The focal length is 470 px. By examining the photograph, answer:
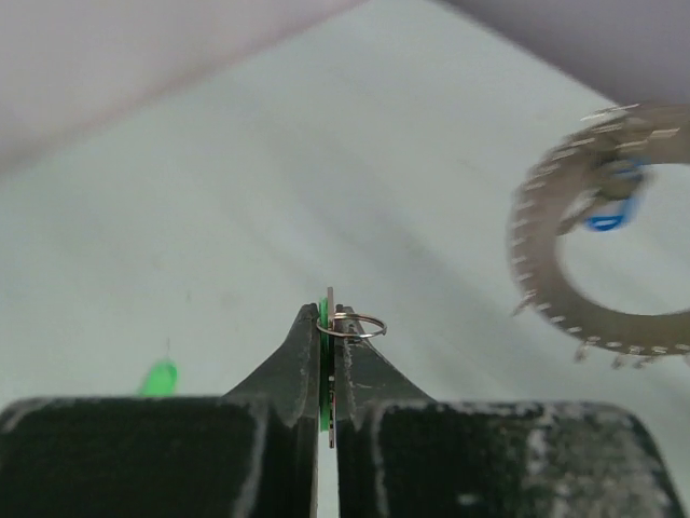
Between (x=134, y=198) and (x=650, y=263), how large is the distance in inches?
21.21

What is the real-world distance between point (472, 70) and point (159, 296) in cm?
50.1

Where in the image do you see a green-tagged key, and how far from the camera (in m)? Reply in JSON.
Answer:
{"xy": [325, 362], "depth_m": 0.099}

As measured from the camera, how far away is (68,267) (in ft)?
1.359

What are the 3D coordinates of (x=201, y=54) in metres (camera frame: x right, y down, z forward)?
(-0.177, -0.251, 0.563)

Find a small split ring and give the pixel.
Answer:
(352, 325)

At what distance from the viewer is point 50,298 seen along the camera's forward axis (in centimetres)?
39.7

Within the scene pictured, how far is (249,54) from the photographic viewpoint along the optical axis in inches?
23.78

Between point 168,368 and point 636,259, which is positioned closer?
point 168,368

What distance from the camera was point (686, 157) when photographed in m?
0.220

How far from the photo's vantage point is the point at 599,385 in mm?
410

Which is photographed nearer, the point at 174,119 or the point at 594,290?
the point at 594,290

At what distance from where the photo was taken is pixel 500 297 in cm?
44.7

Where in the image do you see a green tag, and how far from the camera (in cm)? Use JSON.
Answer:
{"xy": [159, 378], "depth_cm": 36.8}

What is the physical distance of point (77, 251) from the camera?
0.423 meters

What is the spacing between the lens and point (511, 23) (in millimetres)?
713

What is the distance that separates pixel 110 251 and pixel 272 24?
378 mm

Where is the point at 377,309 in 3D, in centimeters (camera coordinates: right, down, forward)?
(3.0, 4.6, 42.6)

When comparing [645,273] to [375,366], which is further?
[645,273]

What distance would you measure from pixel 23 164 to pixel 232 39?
0.286 metres
